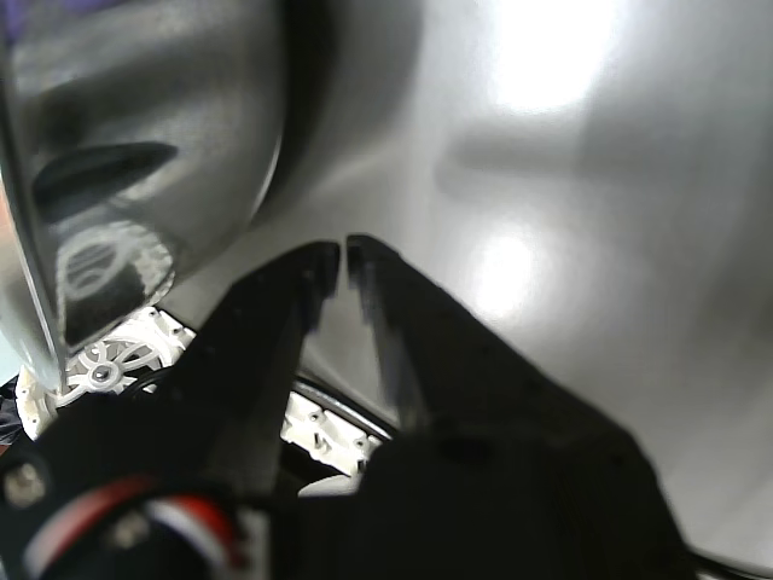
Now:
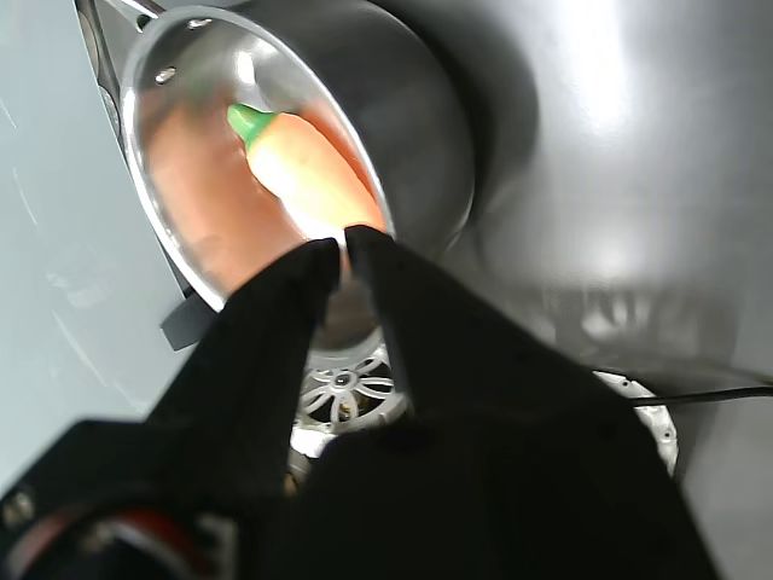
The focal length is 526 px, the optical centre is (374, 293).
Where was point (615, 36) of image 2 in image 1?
out of view
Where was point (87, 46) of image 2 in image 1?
out of view
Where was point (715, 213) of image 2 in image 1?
[696, 312]
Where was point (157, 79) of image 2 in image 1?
out of view
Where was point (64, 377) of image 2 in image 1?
out of view
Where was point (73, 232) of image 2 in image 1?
out of view
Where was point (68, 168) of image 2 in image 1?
out of view
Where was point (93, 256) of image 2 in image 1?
out of view
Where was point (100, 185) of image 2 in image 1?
out of view
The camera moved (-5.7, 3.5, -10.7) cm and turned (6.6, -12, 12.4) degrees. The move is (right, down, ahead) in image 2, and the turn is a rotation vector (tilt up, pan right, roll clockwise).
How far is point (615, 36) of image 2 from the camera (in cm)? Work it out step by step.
In image 1: out of view, so can't triangulate
Depth: about 18.6 cm
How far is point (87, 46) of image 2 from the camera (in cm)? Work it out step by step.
In image 1: out of view, so can't triangulate
Depth: about 47.0 cm
